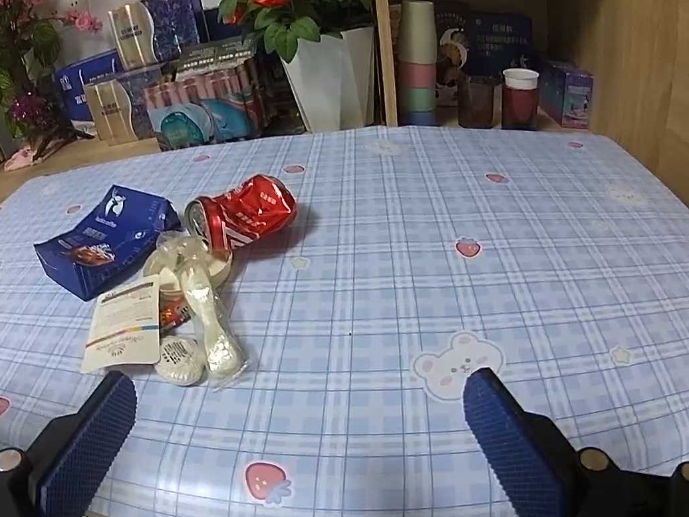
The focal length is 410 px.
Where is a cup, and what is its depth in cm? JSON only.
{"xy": [520, 82], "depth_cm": 57.5}
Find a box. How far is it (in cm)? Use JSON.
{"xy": [114, 241], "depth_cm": 44.1}
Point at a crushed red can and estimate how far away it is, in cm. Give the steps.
Position in the image: (232, 220)
Edge pixels: (191, 233), (291, 194)
Size in pixels = √((291 − 191)² + (233 − 194)²) = 107 px
Actual size ≈ 10.6 cm
Depth = focal length × actual size ÷ size in pixels = 410 × 10.6 ÷ 107 = 40.6 cm
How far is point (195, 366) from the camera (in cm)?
28.6
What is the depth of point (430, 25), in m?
0.56
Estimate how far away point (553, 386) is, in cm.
23.5
